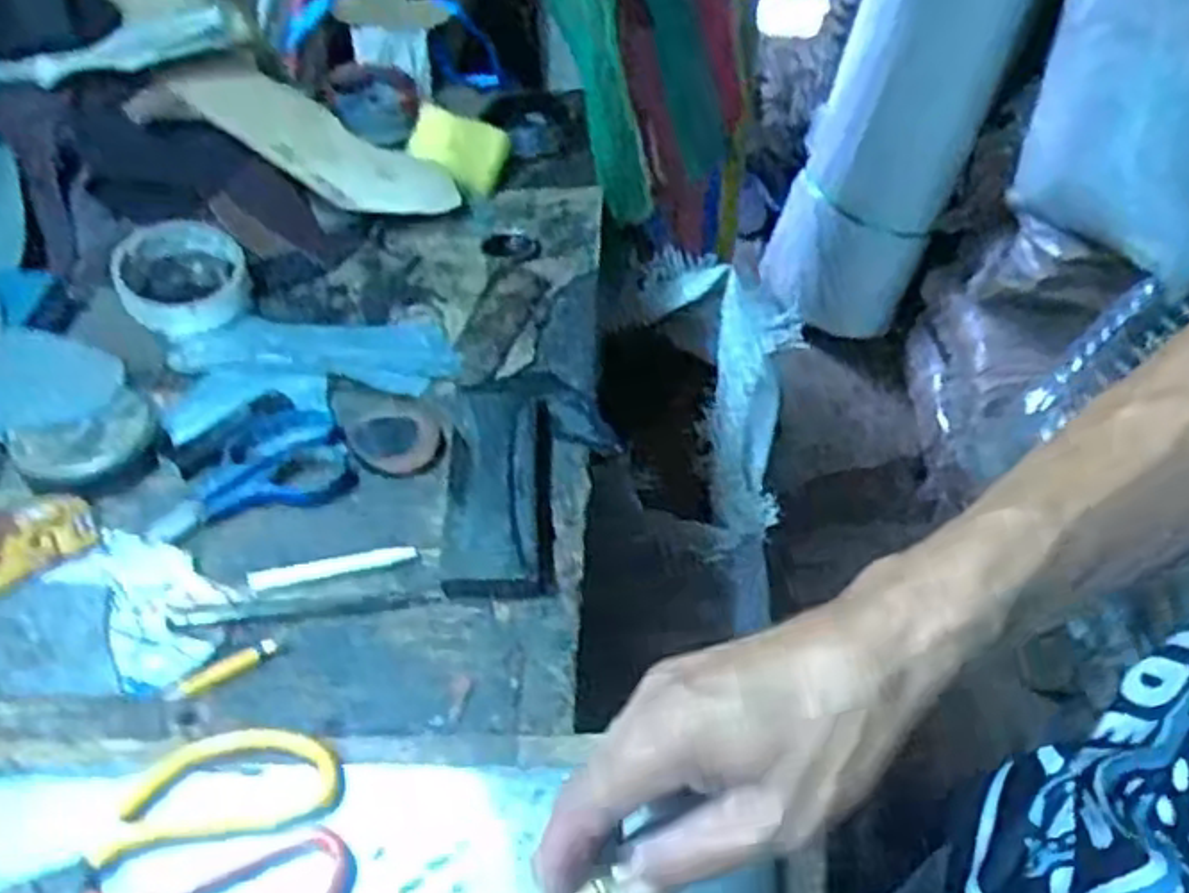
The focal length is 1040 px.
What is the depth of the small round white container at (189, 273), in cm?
73.5
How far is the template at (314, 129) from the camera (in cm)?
83.2
